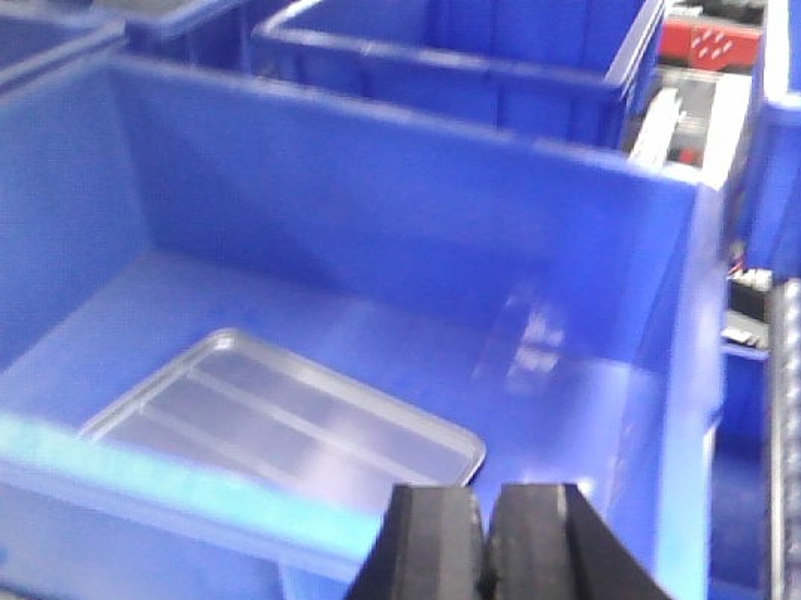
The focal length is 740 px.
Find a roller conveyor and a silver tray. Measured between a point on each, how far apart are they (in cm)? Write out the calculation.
Roller conveyor: at (798, 491), depth: about 49.9 cm
Silver tray: at (284, 426), depth: about 49.7 cm
Offset across the image: about 34.9 cm
Depth offset = 49.9 - 49.7 = 0.2 cm
Distance = sqrt(offset across the image^2 + depth offset^2) = sqrt(34.9^2 + 0.2^2) = 34.9 cm
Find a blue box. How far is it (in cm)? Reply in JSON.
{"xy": [448, 164], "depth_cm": 51.9}
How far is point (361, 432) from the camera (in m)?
0.50
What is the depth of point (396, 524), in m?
0.10
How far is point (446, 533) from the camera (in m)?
0.10
